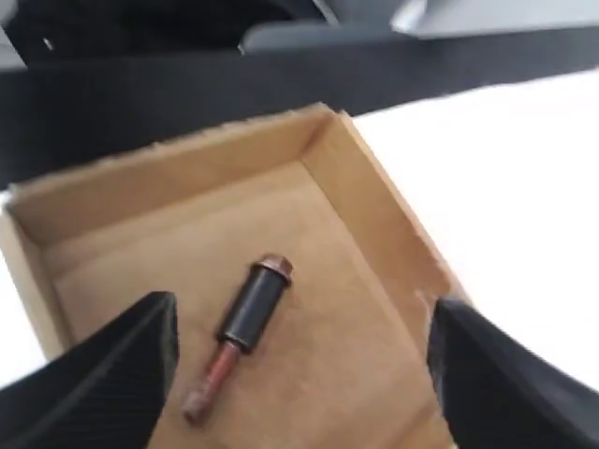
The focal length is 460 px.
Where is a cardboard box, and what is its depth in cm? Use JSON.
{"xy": [175, 215], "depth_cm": 21.9}
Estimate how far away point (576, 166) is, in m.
0.360
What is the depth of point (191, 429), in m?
0.182
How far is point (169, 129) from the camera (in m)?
0.241
